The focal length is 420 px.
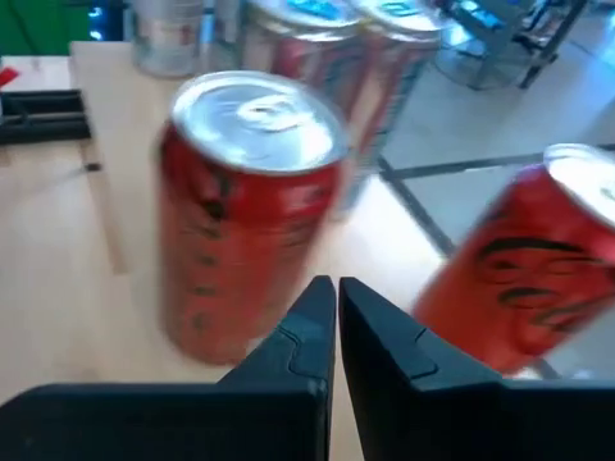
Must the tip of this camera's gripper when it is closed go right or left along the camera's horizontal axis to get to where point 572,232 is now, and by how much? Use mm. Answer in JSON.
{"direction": "right", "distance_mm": 86}

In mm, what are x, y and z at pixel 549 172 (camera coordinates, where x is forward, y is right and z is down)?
(159, 93, -22)

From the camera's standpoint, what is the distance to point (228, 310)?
0.156 m

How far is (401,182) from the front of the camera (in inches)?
78.46

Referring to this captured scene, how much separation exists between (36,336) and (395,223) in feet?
0.961

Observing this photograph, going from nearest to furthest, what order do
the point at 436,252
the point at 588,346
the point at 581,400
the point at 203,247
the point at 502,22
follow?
the point at 581,400 → the point at 203,247 → the point at 436,252 → the point at 588,346 → the point at 502,22

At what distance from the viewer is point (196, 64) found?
0.358 metres

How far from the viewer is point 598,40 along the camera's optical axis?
4254 mm

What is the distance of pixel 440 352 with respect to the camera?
67 millimetres

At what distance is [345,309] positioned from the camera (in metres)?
0.091

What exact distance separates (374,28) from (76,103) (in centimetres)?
44.3

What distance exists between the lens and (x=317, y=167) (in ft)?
0.407

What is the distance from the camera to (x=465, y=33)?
334.6cm

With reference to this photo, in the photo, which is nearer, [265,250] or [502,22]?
[265,250]

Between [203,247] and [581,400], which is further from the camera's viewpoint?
[203,247]

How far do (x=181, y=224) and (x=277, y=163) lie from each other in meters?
0.037

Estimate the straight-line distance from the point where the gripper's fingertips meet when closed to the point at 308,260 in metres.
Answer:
0.051

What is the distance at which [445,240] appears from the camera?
1.793 m

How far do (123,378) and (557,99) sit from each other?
3702 mm

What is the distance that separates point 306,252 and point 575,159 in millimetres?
117

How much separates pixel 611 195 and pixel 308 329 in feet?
0.467

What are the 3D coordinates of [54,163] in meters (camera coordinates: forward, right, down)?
(0.447, -0.275, -0.073)

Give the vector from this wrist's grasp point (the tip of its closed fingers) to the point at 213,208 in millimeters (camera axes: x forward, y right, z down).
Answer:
(10, -37, -24)

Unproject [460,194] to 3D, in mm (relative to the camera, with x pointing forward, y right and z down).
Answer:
(2052, 755, -180)

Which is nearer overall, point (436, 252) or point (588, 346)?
point (436, 252)

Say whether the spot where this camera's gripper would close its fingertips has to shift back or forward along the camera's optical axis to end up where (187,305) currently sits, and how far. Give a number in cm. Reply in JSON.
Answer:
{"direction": "forward", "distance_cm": 5.1}

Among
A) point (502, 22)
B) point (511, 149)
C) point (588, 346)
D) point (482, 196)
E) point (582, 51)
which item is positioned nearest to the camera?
point (588, 346)
